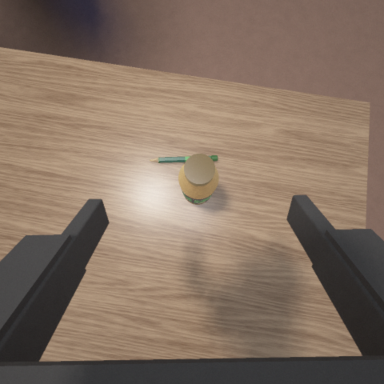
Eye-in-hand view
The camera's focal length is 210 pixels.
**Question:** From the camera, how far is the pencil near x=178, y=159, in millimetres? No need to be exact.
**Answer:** ~329 millimeters

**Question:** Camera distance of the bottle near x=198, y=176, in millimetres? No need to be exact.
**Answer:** ~197 millimeters

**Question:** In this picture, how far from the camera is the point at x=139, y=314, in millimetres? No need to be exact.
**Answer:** ~305 millimeters

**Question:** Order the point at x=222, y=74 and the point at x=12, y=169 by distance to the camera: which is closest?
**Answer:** the point at x=12, y=169

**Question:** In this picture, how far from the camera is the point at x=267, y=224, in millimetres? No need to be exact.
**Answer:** ~322 millimeters

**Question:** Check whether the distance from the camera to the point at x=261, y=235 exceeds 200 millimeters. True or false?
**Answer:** true

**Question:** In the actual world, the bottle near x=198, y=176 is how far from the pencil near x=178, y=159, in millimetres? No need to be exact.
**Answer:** ~140 millimeters

